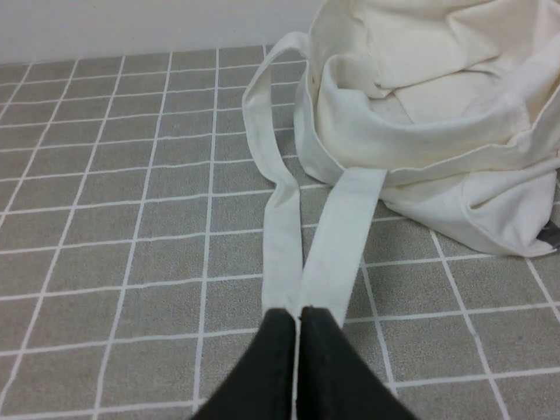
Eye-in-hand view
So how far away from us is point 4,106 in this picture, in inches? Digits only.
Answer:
18.7
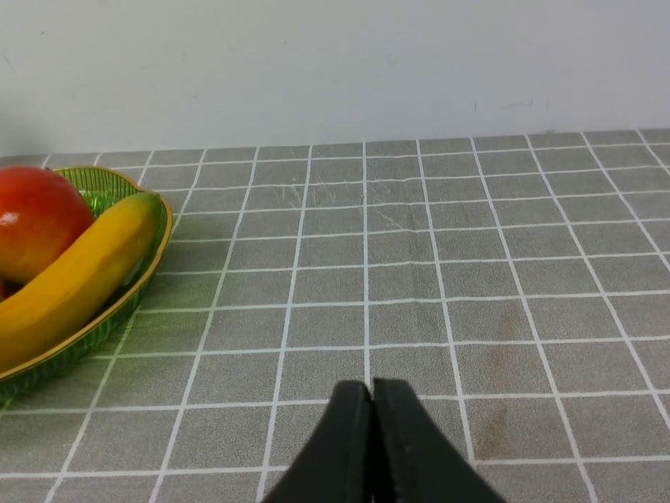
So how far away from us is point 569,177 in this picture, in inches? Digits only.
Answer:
19.5
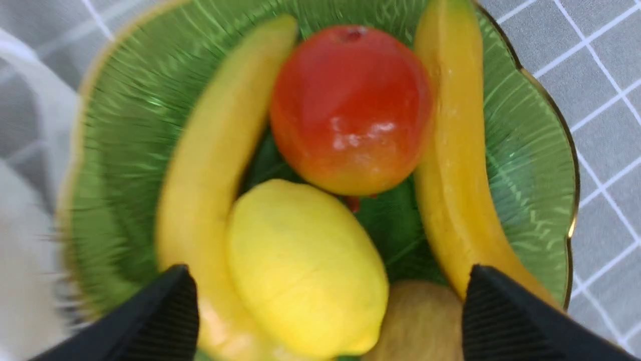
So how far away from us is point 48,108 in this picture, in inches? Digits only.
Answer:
8.8
